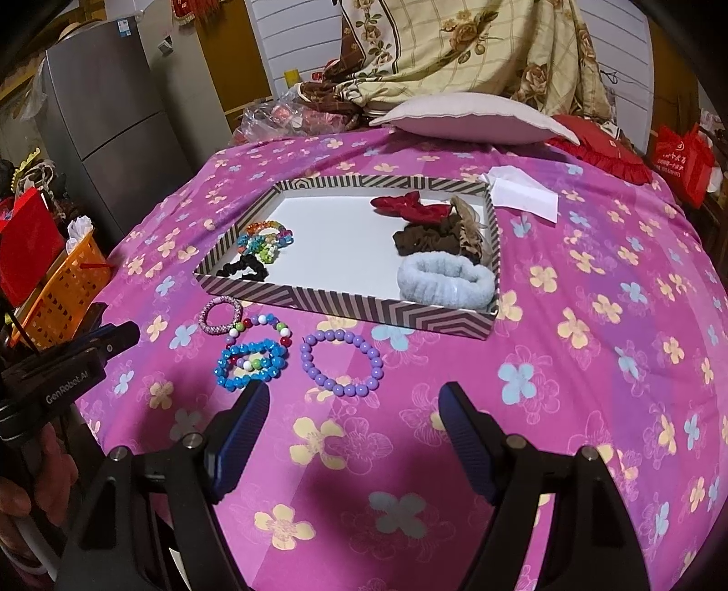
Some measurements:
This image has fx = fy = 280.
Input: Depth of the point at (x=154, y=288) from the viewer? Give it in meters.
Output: approximately 0.368 meters
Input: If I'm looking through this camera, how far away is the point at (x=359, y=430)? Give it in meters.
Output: approximately 0.195 meters
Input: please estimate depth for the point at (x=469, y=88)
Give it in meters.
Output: approximately 0.570 meters
